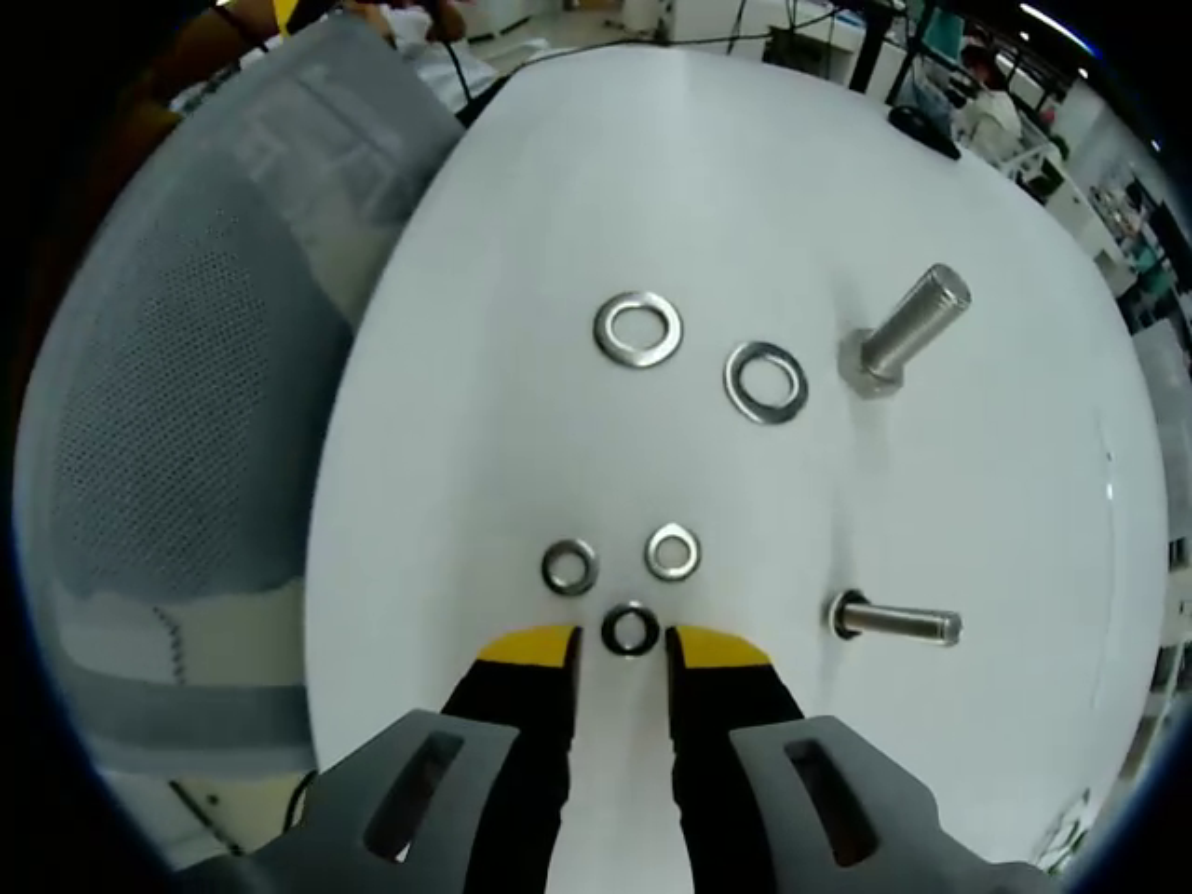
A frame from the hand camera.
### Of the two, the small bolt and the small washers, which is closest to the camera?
the small bolt

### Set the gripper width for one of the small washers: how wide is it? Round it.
2cm

